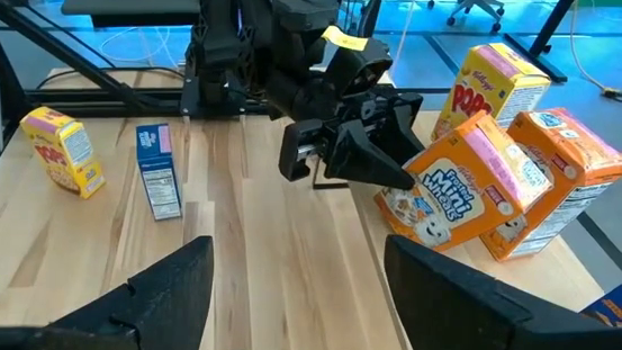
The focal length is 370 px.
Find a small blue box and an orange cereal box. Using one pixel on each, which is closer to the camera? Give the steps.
Small blue box: pixel (155, 162), depth ~ 45.6 cm
Orange cereal box: pixel (480, 182), depth ~ 26.0 cm
Compare the depths: 26.0 < 45.6
Answer: orange cereal box
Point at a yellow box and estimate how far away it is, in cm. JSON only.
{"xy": [501, 86], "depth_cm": 34.6}
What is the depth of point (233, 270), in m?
0.486
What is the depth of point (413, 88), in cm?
248.0
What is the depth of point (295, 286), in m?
0.475
